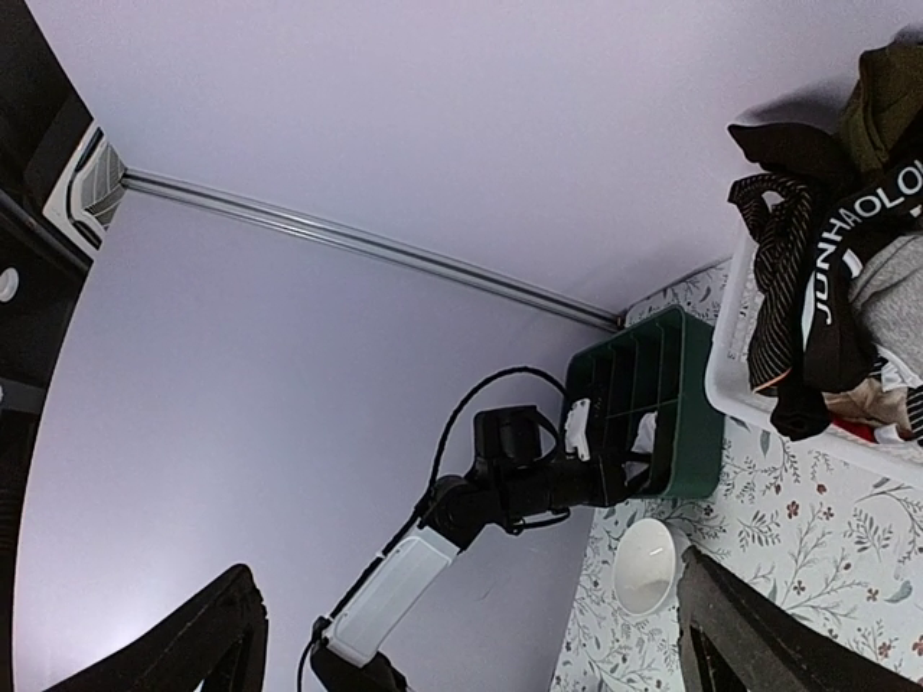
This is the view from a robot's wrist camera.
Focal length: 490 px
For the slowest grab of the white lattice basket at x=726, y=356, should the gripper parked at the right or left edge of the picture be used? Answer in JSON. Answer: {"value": "left"}
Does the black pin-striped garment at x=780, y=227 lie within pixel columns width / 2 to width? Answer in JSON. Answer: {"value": "yes"}
